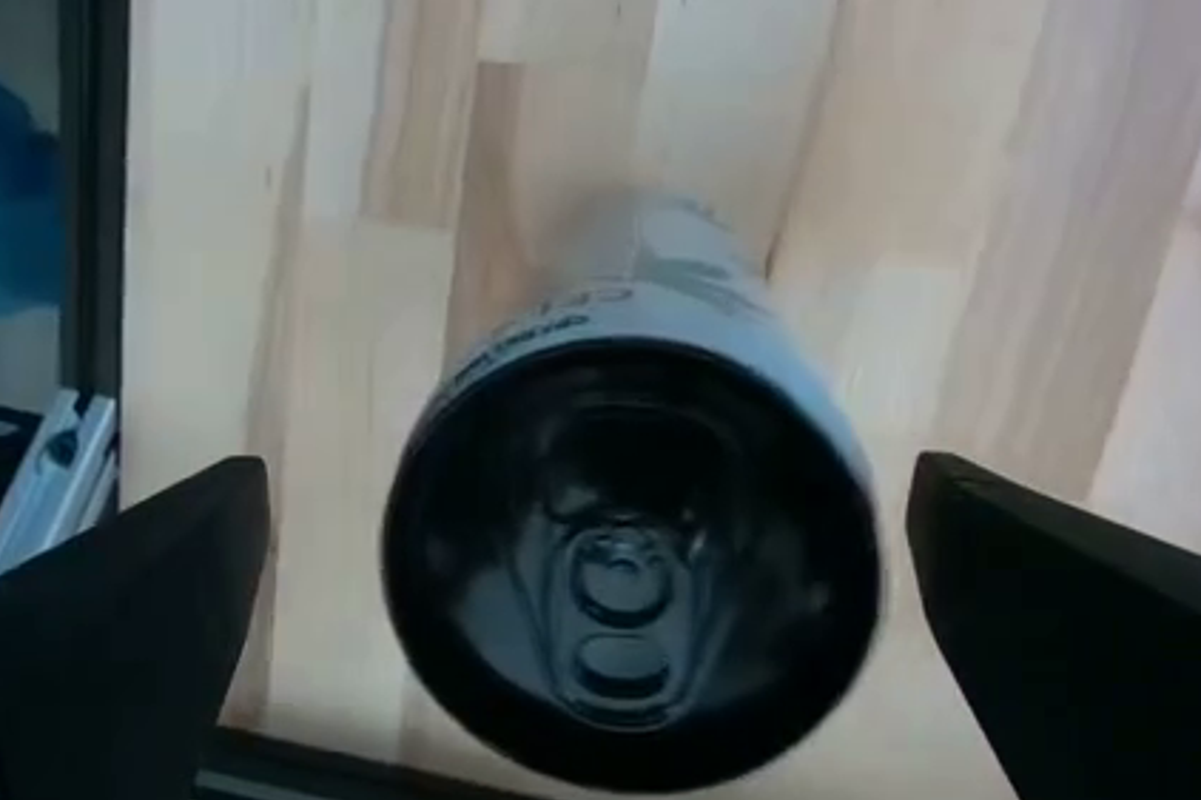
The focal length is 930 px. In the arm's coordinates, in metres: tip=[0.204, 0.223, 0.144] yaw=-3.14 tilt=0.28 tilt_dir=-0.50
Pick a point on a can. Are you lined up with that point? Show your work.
Can: at (630, 565)
Going straight down, the gripper lands at: (613, 519)
Gap right in the picture ~ 0.003 m
Gap up in the picture ~ -0.001 m
Picture right, in the arm's axes = (cos(yaw), sin(yaw)) = (cos(-3.14), sin(-3.14)) = (-1.000, -0.002)
Picture up, in the arm's axes = (-sin(yaw), cos(yaw)) = (0.002, -1.000)
Move = gap right * picture right + gap up * picture up = 0.003 * (-1.000, -0.002) + (-0.001) * (0.002, -1.000) = (-0.003, 0.001) m
Goal = tip + move = (0.204, 0.223) + (-0.003, 0.001) = (0.201, 0.224) m
Length of the move = sqrt((-0.003)**2 + 0.001**2) = 0.003 m
Lined up (within 0.02 m)? 0.003 < 0.02, so yes
